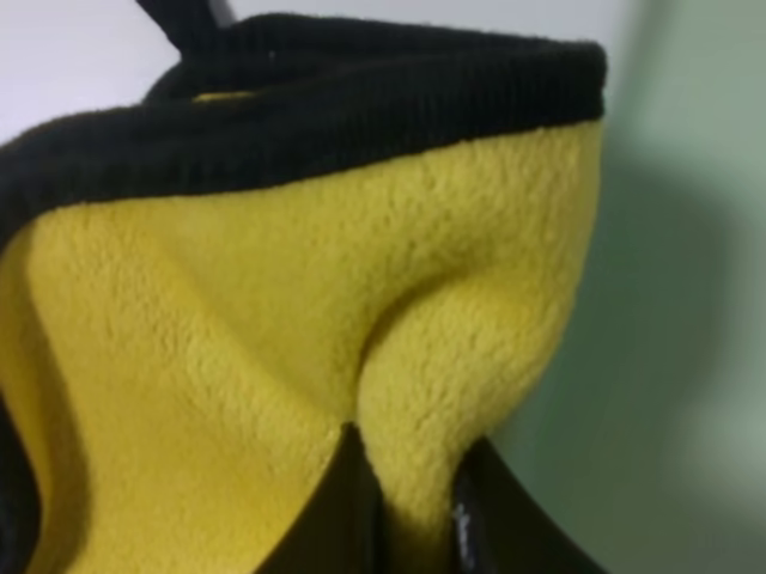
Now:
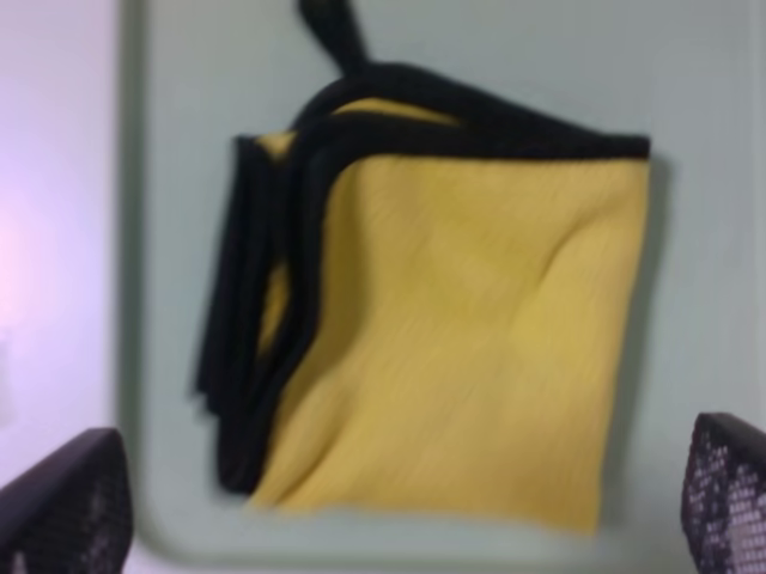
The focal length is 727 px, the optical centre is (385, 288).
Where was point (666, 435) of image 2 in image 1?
out of view
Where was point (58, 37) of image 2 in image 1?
out of view
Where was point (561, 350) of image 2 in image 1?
out of view
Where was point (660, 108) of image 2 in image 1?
out of view
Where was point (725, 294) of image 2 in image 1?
out of view
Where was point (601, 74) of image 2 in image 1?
out of view
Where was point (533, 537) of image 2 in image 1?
out of view
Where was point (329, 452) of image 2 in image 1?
out of view
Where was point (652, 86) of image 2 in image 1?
out of view
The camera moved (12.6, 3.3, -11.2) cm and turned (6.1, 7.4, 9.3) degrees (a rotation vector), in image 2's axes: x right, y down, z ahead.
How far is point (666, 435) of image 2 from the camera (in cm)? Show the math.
In image 1: out of view, so can't triangulate
Estimated depth ≈ 28.1 cm
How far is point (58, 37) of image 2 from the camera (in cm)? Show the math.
In image 1: out of view, so can't triangulate
Estimated depth ≈ 28.1 cm
